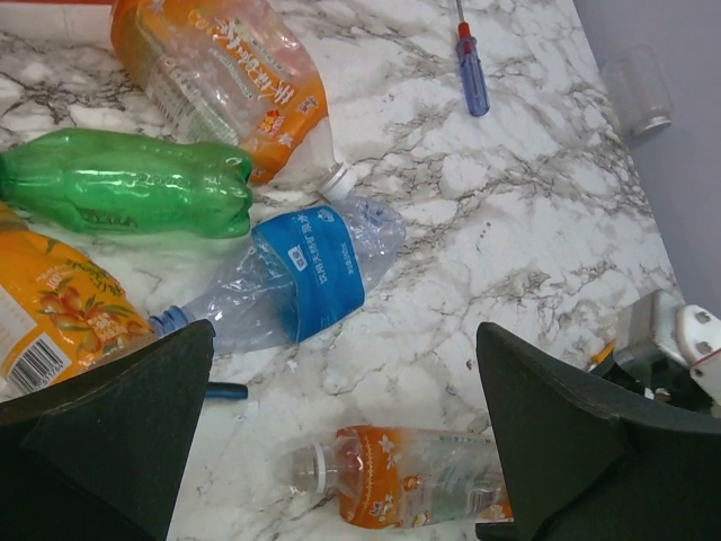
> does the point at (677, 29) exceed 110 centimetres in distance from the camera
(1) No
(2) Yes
(1) No
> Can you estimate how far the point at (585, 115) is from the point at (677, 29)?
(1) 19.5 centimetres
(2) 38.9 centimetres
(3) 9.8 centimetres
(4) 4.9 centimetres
(1) 19.5 centimetres
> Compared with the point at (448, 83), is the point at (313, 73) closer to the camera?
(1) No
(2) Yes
(2) Yes
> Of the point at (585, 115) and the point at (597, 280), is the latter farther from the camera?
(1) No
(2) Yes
(1) No
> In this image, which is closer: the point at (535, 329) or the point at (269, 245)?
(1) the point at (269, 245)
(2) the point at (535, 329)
(1) the point at (269, 245)
